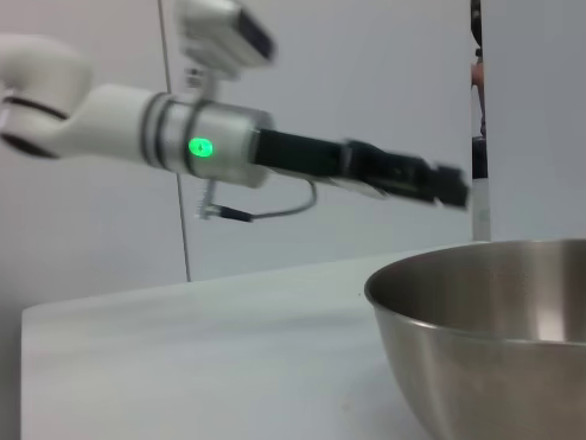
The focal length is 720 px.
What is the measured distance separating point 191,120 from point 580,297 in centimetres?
30.4

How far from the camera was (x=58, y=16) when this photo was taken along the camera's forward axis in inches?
30.43

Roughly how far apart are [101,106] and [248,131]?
117mm

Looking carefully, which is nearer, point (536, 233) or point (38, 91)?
point (38, 91)

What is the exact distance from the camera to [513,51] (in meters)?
0.89

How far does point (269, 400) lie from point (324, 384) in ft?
0.14

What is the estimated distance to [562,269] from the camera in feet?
1.47

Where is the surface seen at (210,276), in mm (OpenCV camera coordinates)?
(-100, 69, 877)

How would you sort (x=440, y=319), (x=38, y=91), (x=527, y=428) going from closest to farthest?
(x=527, y=428)
(x=440, y=319)
(x=38, y=91)

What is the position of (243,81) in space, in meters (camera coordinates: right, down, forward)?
(-0.057, -0.162, 0.851)

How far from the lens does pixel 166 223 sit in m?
0.84

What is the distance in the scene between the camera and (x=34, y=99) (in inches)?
22.78

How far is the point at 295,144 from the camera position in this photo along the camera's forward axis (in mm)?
541

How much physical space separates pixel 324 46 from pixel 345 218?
0.706 feet

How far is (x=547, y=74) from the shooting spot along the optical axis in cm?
83.7

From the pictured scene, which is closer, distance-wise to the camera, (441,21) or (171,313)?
(171,313)

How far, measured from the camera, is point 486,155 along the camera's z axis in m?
1.01

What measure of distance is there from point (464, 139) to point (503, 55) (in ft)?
0.41

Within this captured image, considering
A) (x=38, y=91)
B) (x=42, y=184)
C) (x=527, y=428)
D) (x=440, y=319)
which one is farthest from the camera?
(x=42, y=184)

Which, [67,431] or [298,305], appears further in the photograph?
[298,305]

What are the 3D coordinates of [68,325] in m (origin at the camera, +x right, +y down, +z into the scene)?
(-0.219, 0.103, 0.712)

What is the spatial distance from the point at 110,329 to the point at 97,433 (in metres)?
0.25

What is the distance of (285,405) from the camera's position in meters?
0.47
